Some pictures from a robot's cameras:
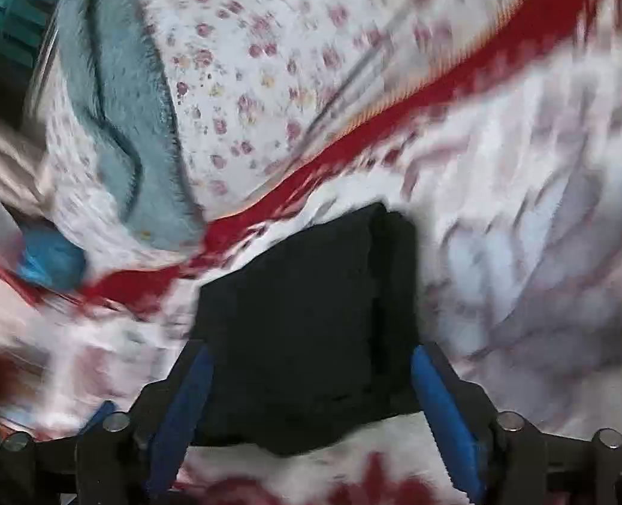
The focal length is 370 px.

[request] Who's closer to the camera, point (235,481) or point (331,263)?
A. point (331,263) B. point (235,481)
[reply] A
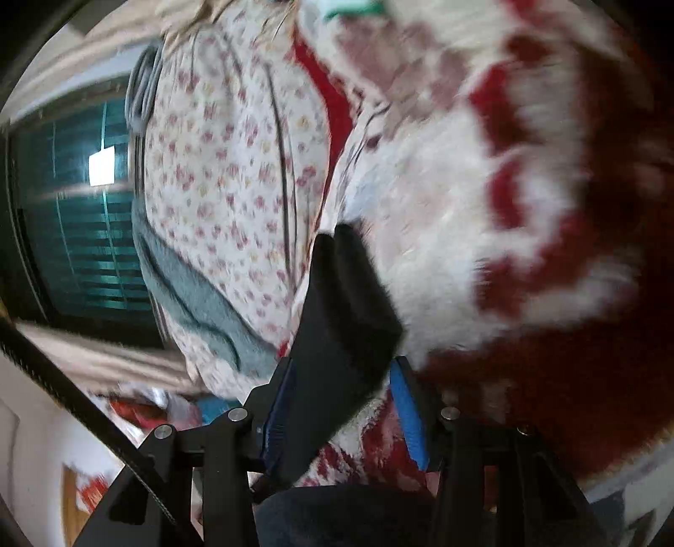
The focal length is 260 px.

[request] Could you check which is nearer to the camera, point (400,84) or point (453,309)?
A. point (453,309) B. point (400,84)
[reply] A
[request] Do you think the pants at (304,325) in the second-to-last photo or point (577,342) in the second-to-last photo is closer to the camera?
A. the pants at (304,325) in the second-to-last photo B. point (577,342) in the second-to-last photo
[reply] B
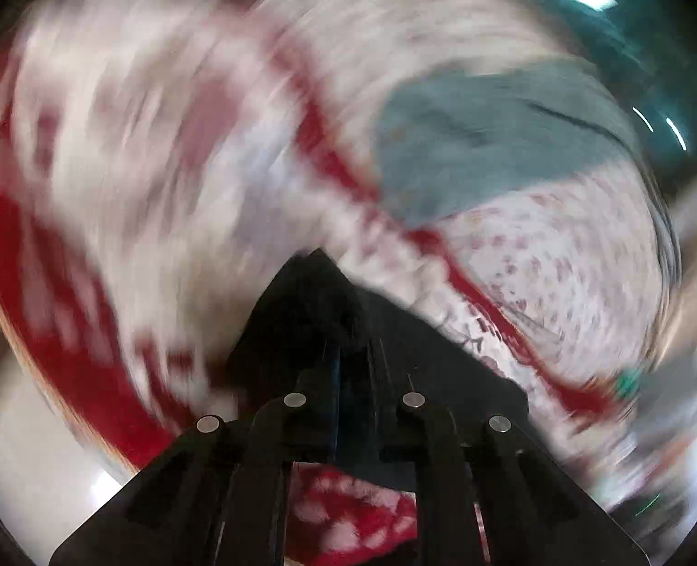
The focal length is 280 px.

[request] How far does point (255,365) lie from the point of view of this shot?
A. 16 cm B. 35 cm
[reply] A
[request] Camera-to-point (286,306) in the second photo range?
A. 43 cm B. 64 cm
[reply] B
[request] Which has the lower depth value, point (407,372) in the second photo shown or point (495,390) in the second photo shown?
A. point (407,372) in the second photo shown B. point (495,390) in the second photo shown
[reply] B
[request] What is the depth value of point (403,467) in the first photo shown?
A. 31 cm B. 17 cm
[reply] B
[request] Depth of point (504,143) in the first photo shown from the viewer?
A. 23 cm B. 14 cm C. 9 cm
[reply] A
